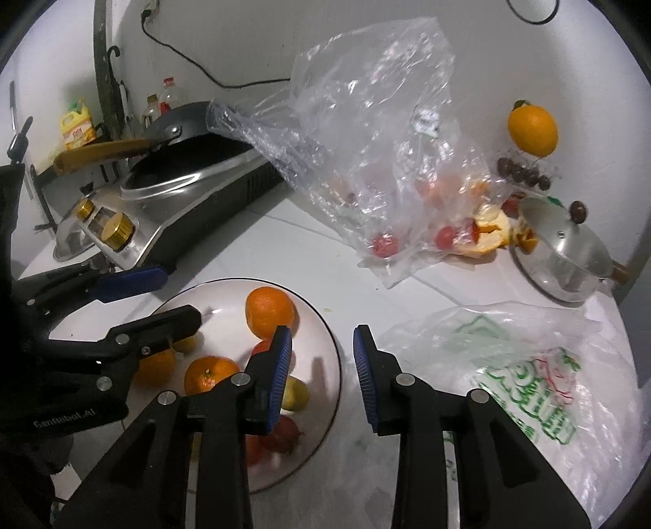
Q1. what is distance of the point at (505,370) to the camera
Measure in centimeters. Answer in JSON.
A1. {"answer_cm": 15.4}

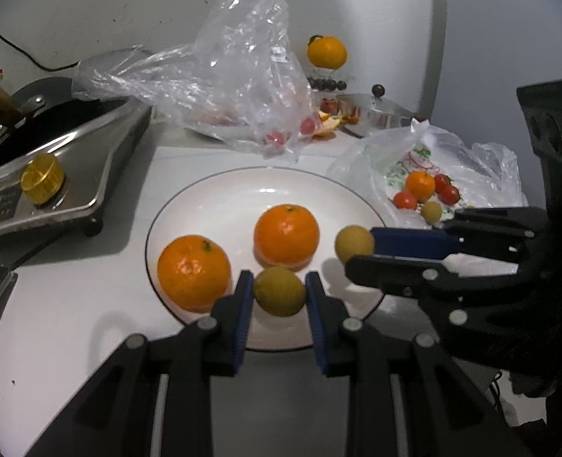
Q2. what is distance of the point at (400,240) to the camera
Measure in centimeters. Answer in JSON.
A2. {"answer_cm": 13.4}

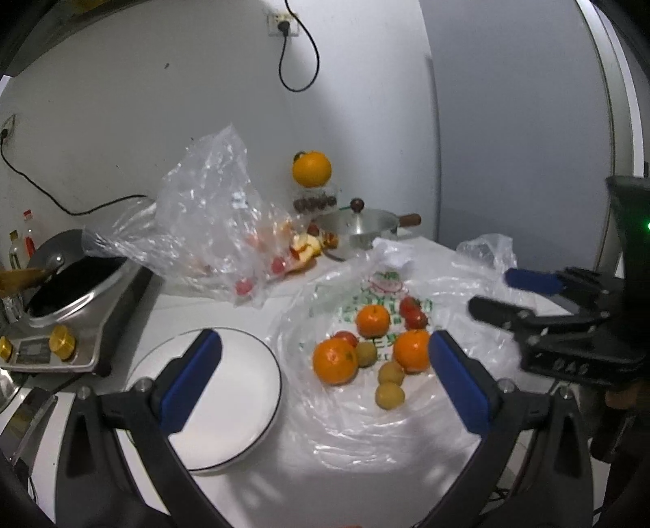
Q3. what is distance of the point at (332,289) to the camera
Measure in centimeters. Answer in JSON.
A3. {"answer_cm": 32.3}

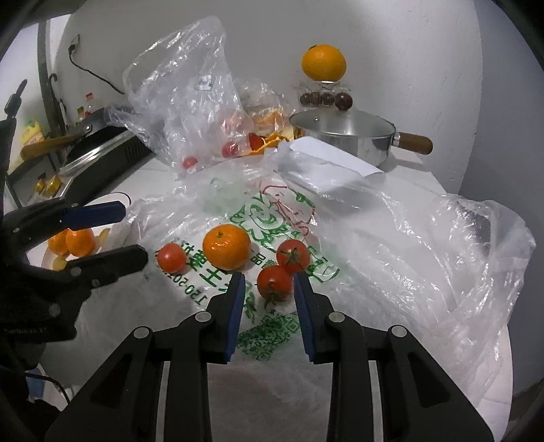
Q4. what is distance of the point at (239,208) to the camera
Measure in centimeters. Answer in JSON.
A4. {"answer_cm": 21.3}

